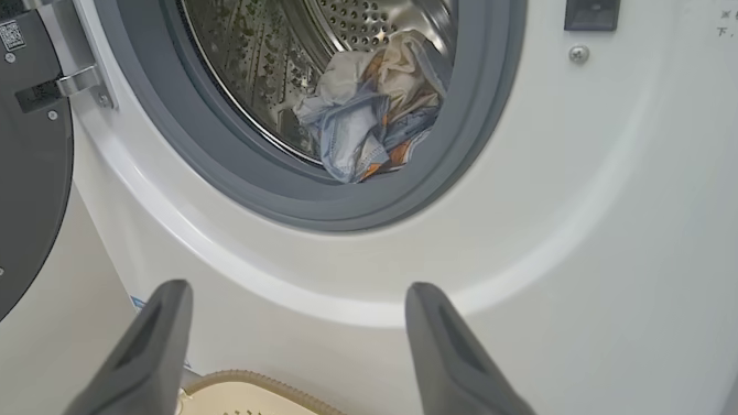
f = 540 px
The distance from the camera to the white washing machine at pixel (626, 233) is 11.5 in.
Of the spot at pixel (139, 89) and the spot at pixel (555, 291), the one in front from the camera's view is the spot at pixel (555, 291).
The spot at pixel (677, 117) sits 9.9 in from the camera.
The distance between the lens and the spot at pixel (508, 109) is 12.0 in.
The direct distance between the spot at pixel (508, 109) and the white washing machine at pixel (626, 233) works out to 3.4 in.
